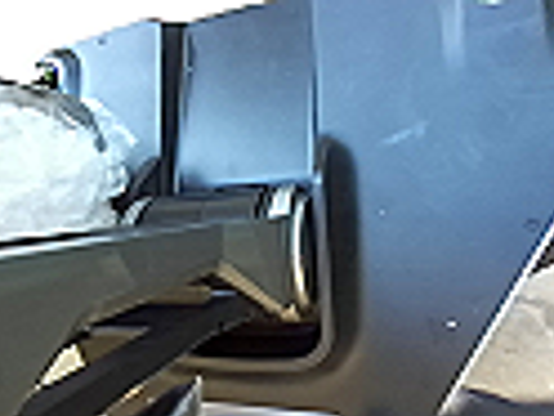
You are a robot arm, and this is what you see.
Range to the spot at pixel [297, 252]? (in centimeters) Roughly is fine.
Roughly 35 cm.
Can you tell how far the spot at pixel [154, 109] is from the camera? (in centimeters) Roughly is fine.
Roughly 48 cm.
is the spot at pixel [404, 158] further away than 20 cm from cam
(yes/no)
Yes.
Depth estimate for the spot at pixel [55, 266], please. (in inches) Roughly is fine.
Roughly 5 in.
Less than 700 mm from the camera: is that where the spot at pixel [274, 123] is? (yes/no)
Yes.
